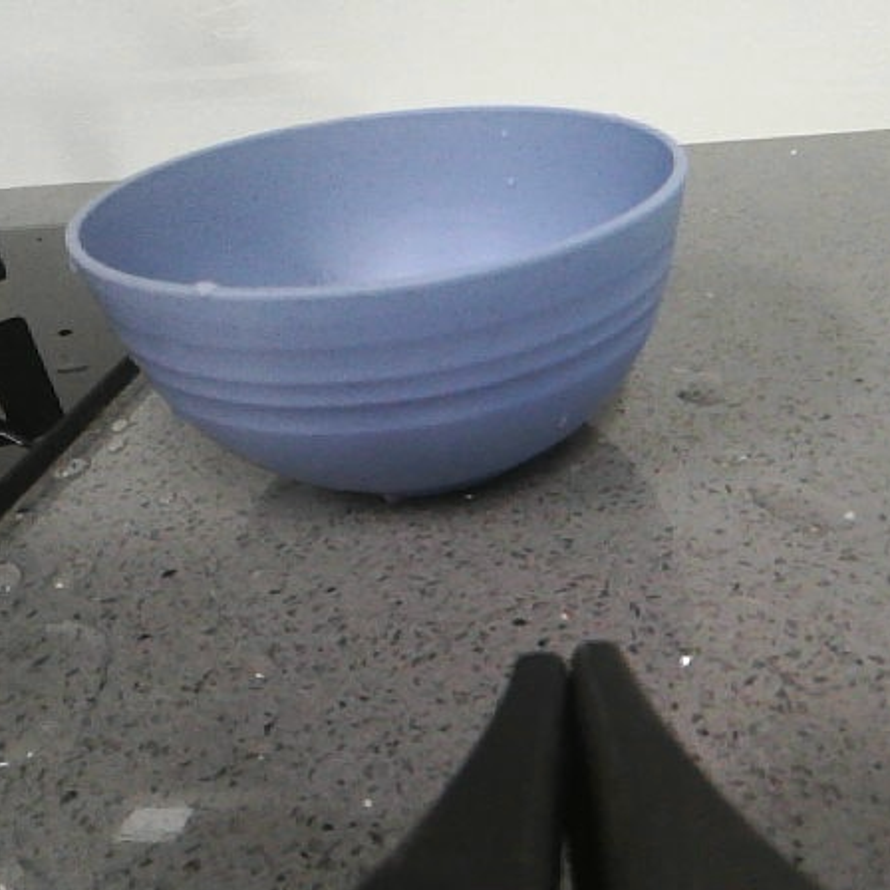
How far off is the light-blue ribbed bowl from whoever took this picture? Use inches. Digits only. 7.0
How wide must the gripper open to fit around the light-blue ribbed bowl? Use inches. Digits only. 4.8
